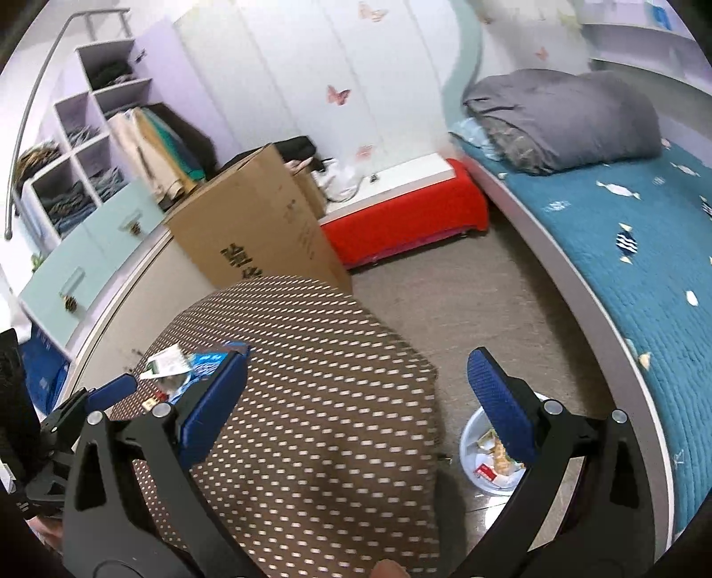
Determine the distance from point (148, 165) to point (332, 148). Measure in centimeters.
Straight line: 96.8 cm.
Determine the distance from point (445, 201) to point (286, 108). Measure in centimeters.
Straight line: 96.7 cm.
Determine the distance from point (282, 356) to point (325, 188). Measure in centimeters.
Straight line: 117.2 cm.
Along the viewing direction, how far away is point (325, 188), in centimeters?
I'd estimate 132.0 cm.
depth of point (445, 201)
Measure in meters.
The depth is 1.207 m.
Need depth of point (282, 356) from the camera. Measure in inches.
It's roughly 10.7 in from the lens.
